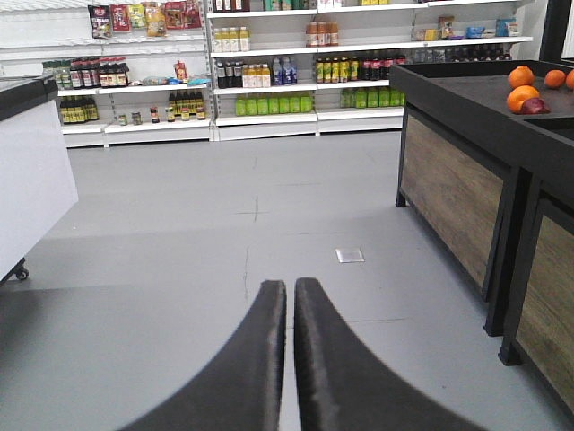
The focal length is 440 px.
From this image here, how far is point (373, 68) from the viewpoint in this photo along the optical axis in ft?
12.677

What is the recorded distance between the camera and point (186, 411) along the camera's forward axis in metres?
0.062

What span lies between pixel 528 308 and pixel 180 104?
336.4 cm

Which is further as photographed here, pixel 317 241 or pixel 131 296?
pixel 317 241

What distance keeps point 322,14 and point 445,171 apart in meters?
2.654

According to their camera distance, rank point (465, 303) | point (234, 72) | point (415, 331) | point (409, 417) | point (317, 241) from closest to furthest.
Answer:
point (409, 417)
point (415, 331)
point (465, 303)
point (317, 241)
point (234, 72)

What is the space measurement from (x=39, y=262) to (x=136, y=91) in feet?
6.901

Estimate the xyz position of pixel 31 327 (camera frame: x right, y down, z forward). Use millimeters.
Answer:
(-927, 462, 1650)

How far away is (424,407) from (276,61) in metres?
3.985

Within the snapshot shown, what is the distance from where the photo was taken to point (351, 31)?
13.134ft

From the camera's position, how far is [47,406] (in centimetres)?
131.0

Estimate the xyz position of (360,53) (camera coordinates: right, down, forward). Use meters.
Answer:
(0.686, -1.329, 3.995)

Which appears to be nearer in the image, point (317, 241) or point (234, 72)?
point (317, 241)

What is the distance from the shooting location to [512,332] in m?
1.296

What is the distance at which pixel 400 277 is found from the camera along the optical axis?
6.018ft

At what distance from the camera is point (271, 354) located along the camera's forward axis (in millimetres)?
80

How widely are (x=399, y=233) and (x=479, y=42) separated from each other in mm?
2420

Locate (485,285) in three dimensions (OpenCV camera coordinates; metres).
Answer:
(0.665, 0.276, 1.478)

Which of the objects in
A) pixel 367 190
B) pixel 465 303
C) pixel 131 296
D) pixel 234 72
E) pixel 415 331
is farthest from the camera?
pixel 234 72

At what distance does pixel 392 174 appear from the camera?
9.705ft

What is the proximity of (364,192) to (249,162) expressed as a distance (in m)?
1.017

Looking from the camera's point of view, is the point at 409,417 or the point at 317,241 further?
the point at 317,241

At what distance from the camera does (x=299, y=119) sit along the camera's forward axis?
12.806ft
